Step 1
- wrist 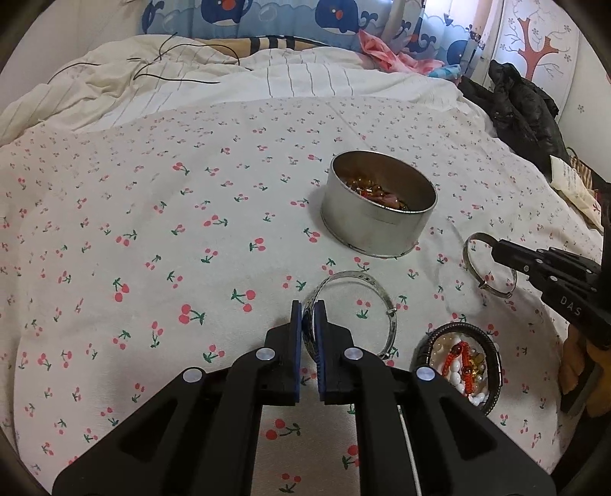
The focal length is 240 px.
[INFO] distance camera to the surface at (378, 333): 141 mm
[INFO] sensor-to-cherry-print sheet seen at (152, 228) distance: 162 mm
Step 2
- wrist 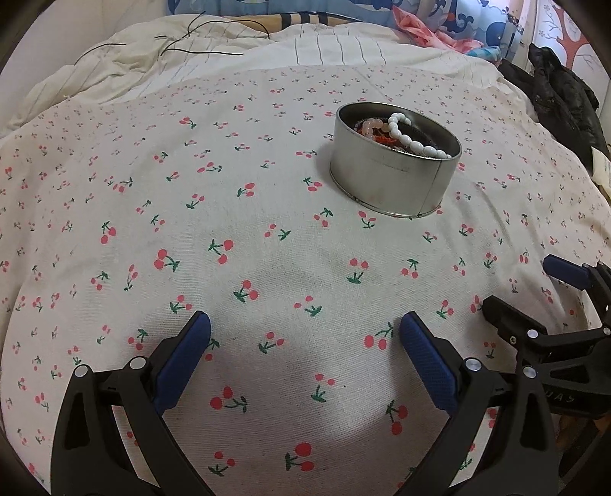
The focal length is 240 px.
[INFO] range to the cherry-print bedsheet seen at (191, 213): 136 mm
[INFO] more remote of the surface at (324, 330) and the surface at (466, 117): The surface at (466, 117)
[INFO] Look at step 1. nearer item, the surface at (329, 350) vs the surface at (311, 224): The surface at (329, 350)
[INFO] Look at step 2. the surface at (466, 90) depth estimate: 311 mm
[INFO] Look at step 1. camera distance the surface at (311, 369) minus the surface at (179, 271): -23 mm
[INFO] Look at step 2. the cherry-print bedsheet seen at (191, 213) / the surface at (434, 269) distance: 152 mm
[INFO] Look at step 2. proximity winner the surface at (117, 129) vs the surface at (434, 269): The surface at (434, 269)
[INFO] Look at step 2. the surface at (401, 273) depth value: 121 mm
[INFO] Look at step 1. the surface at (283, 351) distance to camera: 78 mm
